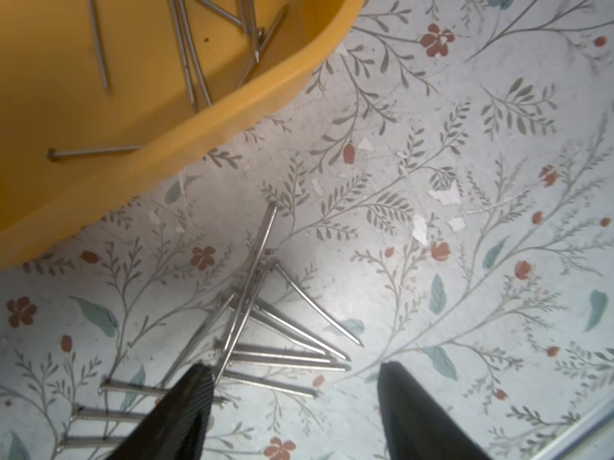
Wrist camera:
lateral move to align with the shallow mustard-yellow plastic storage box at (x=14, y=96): 14cm to the left
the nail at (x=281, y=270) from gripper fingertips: 6cm
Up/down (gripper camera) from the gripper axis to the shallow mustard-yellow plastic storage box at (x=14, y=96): Up
